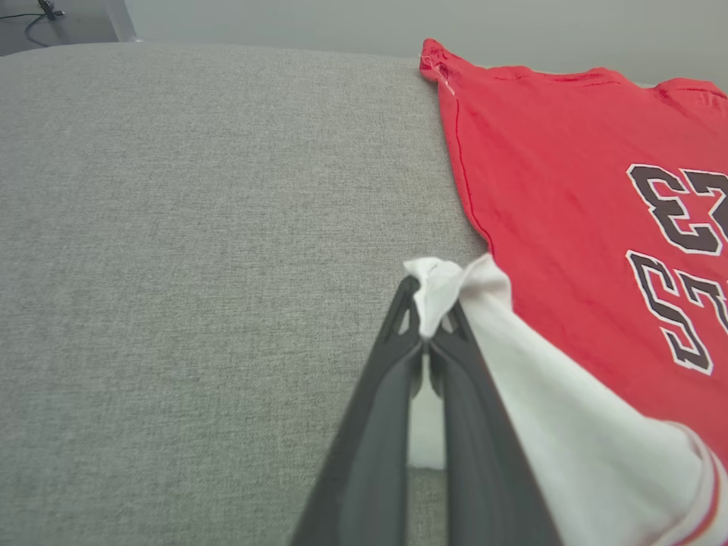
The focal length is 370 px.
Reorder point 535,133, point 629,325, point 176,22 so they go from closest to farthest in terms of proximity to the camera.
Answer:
point 629,325, point 535,133, point 176,22

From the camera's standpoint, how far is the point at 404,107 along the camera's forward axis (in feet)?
0.85

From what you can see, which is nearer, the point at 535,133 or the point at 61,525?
the point at 61,525

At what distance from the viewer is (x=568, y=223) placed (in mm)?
195

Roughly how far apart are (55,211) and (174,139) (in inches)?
2.74

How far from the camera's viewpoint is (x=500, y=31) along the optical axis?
48.2 cm

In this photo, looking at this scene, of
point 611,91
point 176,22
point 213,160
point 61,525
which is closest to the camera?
point 61,525

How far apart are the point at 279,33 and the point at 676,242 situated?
52.8cm

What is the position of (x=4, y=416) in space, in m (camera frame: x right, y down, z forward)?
(-0.124, 0.050, 0.138)

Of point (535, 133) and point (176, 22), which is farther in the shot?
point (176, 22)

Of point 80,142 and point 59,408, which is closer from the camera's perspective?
point 59,408

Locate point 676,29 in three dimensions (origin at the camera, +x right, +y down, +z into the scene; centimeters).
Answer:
(45.8, -36.0, 46.2)

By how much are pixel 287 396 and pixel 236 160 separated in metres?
0.14

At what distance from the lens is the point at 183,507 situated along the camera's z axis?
0.413ft

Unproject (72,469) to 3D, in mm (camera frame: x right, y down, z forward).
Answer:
(-96, 65, 130)

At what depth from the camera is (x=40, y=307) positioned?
161mm

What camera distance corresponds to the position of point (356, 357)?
15.3cm

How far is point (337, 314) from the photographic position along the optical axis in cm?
16.3

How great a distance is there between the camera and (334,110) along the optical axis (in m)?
0.25

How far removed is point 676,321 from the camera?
6.33 inches

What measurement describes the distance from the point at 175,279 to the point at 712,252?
11.29 inches

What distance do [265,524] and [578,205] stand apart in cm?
21.5

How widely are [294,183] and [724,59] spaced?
0.74m
